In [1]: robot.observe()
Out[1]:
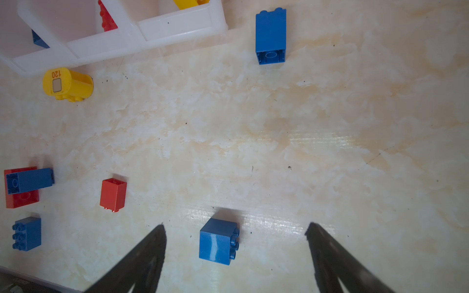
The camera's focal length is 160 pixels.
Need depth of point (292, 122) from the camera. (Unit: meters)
0.198 meters.
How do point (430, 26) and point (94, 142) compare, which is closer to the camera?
Point (430, 26).
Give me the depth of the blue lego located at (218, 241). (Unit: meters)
0.190 meters.
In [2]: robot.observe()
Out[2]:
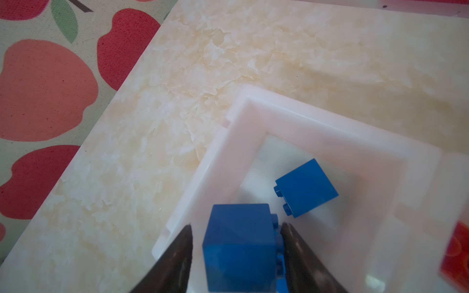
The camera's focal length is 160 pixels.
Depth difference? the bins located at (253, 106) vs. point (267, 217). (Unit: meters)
0.045 meters.
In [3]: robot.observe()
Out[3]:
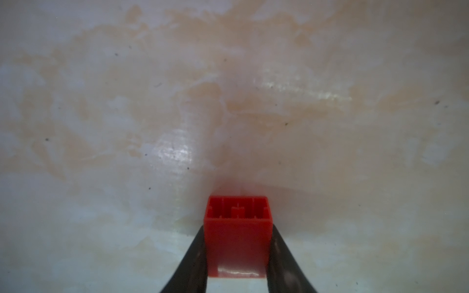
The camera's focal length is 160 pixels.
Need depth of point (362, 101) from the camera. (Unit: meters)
0.071 meters.
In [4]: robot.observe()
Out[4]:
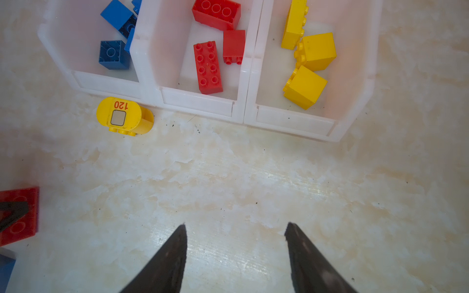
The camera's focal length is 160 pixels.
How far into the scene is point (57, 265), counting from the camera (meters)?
0.232 meters.
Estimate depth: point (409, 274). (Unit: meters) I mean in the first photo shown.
0.171 meters.
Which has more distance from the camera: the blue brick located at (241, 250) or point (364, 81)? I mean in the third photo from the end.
Point (364, 81).
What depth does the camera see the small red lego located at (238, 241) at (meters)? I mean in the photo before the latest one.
0.076 meters.
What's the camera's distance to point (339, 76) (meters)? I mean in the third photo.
0.067 meters.
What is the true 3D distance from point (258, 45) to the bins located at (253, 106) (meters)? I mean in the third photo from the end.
0.148 meters.
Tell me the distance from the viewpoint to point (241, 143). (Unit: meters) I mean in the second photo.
0.150 meters.
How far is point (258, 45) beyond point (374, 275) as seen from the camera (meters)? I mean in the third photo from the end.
0.166 meters.
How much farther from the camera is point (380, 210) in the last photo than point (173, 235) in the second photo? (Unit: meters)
0.098 meters.
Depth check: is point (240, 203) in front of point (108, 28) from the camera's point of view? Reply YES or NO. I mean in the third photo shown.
NO.
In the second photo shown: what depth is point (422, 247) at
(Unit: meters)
0.072 meters.
